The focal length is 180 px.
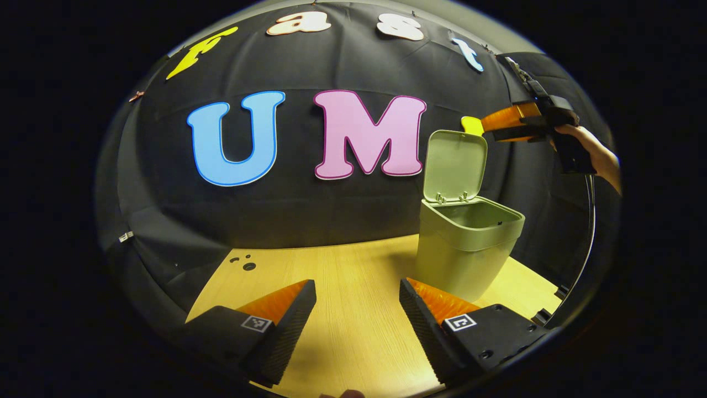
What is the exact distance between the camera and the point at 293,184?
407 millimetres

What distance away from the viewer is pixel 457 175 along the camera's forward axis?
0.349 metres

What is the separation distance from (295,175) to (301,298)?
340 mm

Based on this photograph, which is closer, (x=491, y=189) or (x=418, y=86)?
(x=418, y=86)

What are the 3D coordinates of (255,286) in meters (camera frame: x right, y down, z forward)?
(-0.274, 0.270, 0.387)

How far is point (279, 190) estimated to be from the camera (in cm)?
40.7

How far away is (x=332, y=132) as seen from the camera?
35.1 centimetres

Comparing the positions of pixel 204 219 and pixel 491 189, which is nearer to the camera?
pixel 204 219

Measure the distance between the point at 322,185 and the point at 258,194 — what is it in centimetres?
16.7

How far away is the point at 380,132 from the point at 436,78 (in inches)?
10.08

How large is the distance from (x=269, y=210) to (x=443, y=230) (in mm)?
415

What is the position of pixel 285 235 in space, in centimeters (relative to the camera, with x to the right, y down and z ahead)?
(-20.1, 11.3, 49.2)

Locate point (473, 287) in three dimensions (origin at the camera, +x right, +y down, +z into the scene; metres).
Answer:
(0.243, 0.197, 0.254)

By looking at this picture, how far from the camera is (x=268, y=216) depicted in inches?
17.66

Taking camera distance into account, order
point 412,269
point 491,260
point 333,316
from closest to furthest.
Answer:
point 491,260 → point 333,316 → point 412,269

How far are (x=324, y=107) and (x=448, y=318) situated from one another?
0.409 metres

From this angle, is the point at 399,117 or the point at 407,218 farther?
the point at 407,218

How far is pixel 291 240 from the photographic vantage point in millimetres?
502

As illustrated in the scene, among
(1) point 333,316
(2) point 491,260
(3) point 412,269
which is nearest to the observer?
(2) point 491,260

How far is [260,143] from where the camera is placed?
0.327 m

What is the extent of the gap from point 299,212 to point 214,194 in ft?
0.819

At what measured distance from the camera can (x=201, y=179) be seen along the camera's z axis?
0.333 metres

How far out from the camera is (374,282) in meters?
0.419
